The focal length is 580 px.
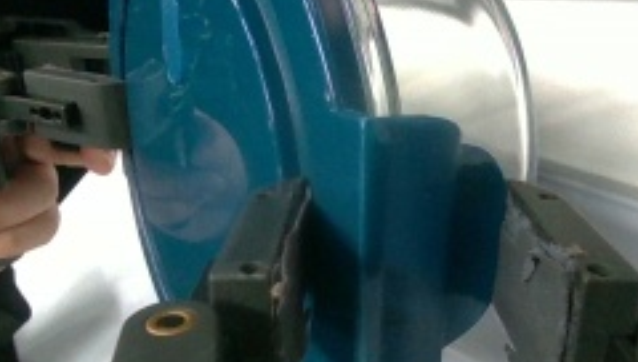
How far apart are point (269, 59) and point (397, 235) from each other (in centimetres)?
3.9

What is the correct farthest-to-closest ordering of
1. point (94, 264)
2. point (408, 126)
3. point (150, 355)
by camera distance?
point (94, 264)
point (408, 126)
point (150, 355)

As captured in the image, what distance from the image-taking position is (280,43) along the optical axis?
99mm

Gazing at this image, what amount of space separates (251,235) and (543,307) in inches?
1.67

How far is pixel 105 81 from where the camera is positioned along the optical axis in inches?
7.80

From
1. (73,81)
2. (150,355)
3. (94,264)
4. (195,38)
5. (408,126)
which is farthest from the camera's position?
(94,264)

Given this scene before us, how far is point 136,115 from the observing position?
0.20 m

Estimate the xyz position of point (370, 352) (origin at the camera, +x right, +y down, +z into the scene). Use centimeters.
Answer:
(0.8, 2.7, 9.0)

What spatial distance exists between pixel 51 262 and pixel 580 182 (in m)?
0.43

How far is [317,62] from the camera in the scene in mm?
90

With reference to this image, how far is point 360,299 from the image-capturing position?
8.8 centimetres

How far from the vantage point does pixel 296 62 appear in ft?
0.31

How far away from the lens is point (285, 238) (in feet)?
0.26

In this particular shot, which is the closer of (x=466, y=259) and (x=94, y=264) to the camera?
(x=466, y=259)

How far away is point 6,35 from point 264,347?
23.6 centimetres

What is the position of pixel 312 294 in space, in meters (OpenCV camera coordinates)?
(-0.001, 0.019, 0.098)

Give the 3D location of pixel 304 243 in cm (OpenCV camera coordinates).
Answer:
(-0.2, 1.0, 9.2)

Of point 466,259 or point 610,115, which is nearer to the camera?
point 466,259

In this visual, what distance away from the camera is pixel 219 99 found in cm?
13.6

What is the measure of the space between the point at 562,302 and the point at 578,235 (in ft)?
0.04

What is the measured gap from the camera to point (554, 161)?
21.1cm

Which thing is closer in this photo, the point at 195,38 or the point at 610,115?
the point at 195,38

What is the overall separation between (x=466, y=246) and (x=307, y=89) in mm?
39
